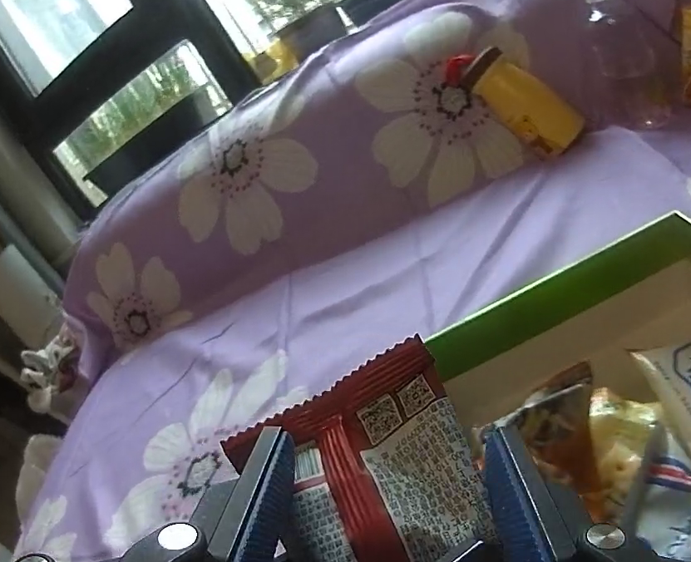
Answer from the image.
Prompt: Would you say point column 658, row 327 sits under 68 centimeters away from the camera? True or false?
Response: true

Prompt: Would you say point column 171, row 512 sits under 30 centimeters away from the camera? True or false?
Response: false

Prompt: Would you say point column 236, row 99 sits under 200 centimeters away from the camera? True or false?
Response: true

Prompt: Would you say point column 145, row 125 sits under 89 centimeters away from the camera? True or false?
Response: false

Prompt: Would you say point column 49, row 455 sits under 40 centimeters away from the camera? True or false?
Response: false

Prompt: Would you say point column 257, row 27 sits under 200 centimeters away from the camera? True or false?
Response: true

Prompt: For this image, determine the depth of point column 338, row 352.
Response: 45.9 centimeters

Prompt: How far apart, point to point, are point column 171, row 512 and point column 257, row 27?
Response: 123.2 centimeters

